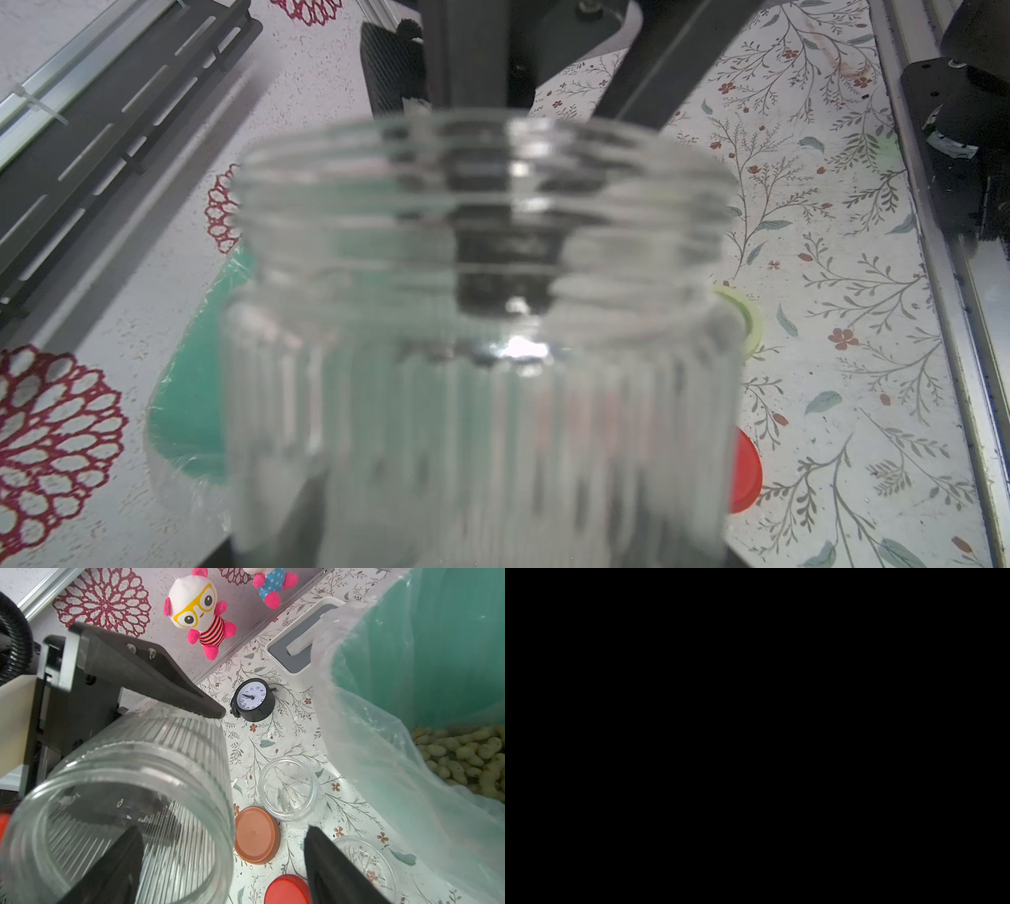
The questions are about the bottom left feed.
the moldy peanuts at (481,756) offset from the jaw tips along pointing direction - 6 inches
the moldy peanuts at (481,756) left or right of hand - right
